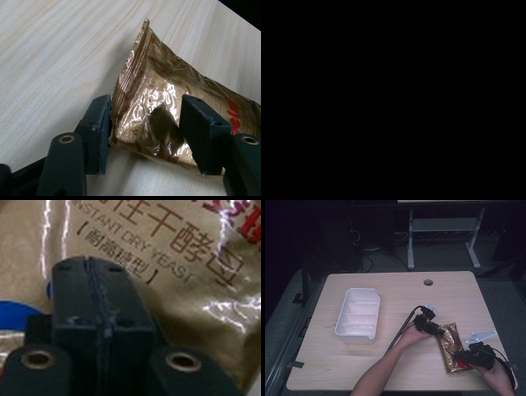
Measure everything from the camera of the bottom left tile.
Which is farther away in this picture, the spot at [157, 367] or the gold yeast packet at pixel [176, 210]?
the gold yeast packet at pixel [176, 210]
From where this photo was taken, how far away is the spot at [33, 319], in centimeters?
8.3cm
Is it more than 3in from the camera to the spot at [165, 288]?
yes
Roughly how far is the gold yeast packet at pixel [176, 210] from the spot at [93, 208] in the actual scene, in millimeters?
22mm
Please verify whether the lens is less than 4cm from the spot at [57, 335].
no
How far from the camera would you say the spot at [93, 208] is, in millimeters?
112mm
